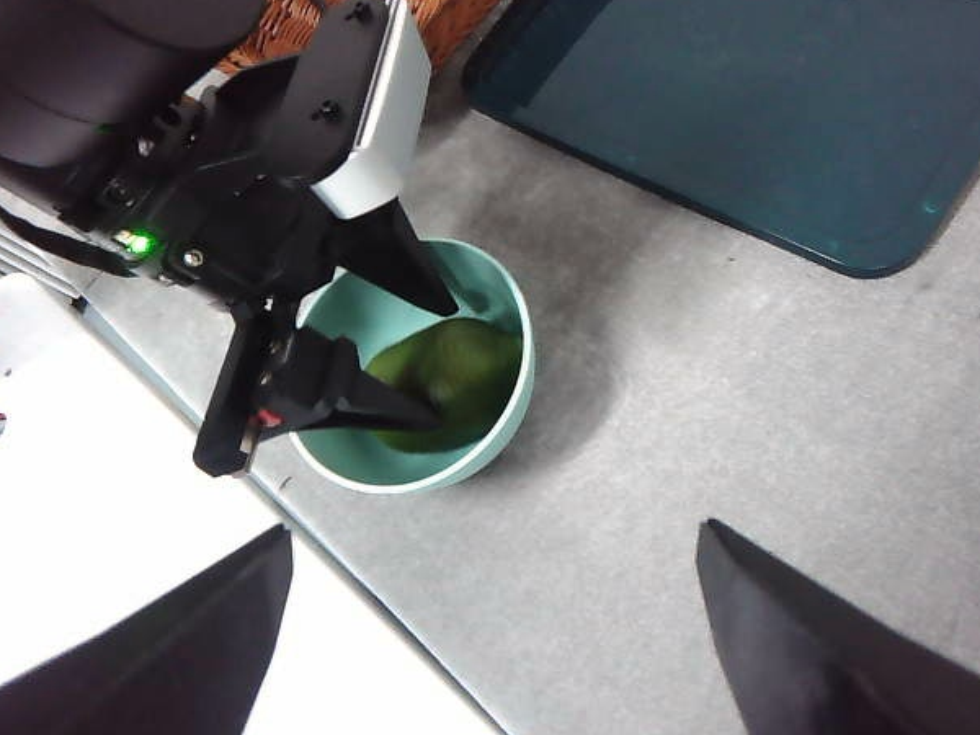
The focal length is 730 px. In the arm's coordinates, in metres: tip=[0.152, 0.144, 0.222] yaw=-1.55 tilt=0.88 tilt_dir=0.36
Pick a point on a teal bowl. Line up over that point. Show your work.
Teal bowl: at (510, 417)
Going straight down, the gripper lands at: (683, 646)
Offset right in the picture ≈ -0.051 m
Offset up in the picture ≈ 0.083 m
Picture right, in the arm's axes = (cos(yaw), sin(yaw)) = (cos(-1.55), sin(-1.55)) = (0.021, -1.000)
Picture up, in the arm's axes = (-sin(yaw), cos(yaw)) = (1.000, 0.021)
Move = offset right · picture right + offset up · picture up = -0.051 · (0.021, -1.000) + 0.083 · (1.000, 0.021) = (0.082, 0.053) m
Target = tip + move = (0.152, 0.144) + (0.082, 0.053) = (0.234, 0.197) m
Distance to move = √(0.082² + 0.053²) = 0.098 m
Lined up to begin with (within 0.02 m)? 0.098 ≥ 0.02, so no
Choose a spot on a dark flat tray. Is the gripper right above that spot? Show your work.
Dark flat tray: at (745, 111)
Going straight down, the gripper lands at: (683, 646)
Offset right in the picture ≈ 0.058 m
Offset up in the picture ≈ 0.247 m
Picture right, in the arm's axes = (cos(yaw), sin(yaw)) = (cos(-1.55), sin(-1.55)) = (0.021, -1.000)
Picture up, in the arm's axes = (-sin(yaw), cos(yaw)) = (1.000, 0.021)
Move = offset right · picture right + offset up · picture up = 0.058 · (0.021, -1.000) + 0.247 · (1.000, 0.021) = (0.248, -0.053) m
Target = tip + move = (0.152, 0.144) + (0.248, -0.053) = (0.400, 0.091) m
Distance to move = √(0.248² + (-0.053)²) = 0.254 m
Lined up (within 0.02 m)? 0.254 ≥ 0.02, so no
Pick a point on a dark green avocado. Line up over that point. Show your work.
Dark green avocado: at (453, 376)
Going straight down, the gripper lands at: (683, 646)
Offset right in the picture ≈ -0.076 m
Offset up in the picture ≈ 0.104 m
Picture right, in the arm's axes = (cos(yaw), sin(yaw)) = (cos(-1.55), sin(-1.55)) = (0.021, -1.000)
Picture up, in the arm's axes = (-sin(yaw), cos(yaw)) = (1.000, 0.021)
Move = offset right · picture right + offset up · picture up = -0.076 · (0.021, -1.000) + 0.104 · (1.000, 0.021) = (0.102, 0.078) m
Target = tip + move = (0.152, 0.144) + (0.102, 0.078) = (0.254, 0.222) m
Distance to move = √(0.102² + 0.078²) = 0.128 m
Lined up to begin with (within 0.02 m)? 0.128 ≥ 0.02, so no
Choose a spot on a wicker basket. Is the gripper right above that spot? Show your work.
Wicker basket: at (449, 7)
Going straight down, the gripper lands at: (683, 646)
Offset right in the picture ≈ -0.087 m
Offset up in the picture ≈ 0.336 m
Picture right, in the arm's axes = (cos(yaw), sin(yaw)) = (cos(-1.55), sin(-1.55)) = (0.021, -1.000)
Picture up, in the arm's axes = (-sin(yaw), cos(yaw)) = (1.000, 0.021)
Move = offset right · picture right + offset up · picture up = -0.087 · (0.021, -1.000) + 0.336 · (1.000, 0.021) = (0.334, 0.094) m
Target = tip + move = (0.152, 0.144) + (0.334, 0.094) = (0.486, 0.238) m
Distance to move = √(0.334² + 0.094²) = 0.347 m
Lined up (within 0.02 m)? 0.347 ≥ 0.02, so no
